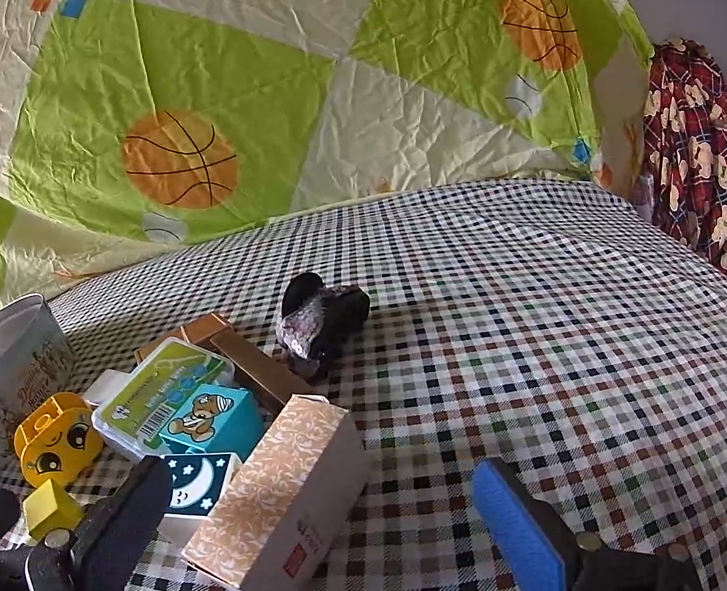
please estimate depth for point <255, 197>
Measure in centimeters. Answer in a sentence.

It's 49.1 centimeters away.

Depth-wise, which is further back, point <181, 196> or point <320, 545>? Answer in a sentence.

It would be point <181, 196>.

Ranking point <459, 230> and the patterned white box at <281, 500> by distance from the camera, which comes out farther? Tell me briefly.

Point <459, 230>, by depth.

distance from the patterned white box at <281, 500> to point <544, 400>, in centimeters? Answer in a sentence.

I'd say 14.0 centimeters.

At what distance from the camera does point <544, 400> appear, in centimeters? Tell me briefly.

Looks like 17.1 centimeters.

